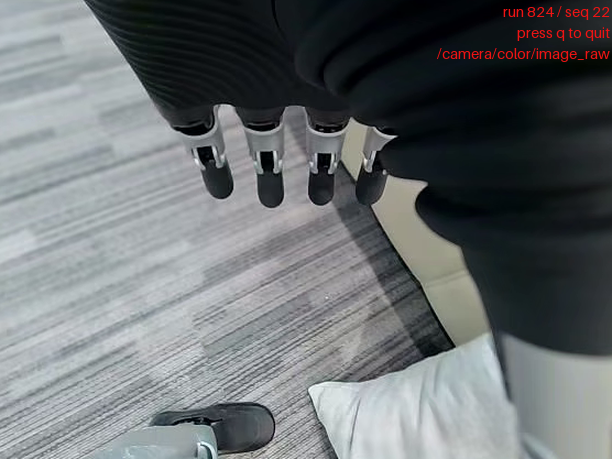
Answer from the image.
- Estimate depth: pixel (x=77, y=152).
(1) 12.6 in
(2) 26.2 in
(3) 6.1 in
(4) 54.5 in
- 2
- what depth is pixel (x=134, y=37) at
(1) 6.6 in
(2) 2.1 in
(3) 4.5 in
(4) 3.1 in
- 4
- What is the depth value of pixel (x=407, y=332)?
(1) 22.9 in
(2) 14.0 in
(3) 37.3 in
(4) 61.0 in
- 1
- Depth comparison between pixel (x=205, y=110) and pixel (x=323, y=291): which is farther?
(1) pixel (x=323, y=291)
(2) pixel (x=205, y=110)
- 1
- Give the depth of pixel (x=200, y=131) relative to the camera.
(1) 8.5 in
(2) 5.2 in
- 2
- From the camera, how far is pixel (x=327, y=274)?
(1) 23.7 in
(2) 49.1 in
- 1
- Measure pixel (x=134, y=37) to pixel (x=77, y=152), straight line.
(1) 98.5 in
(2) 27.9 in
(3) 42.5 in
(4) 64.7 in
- 2
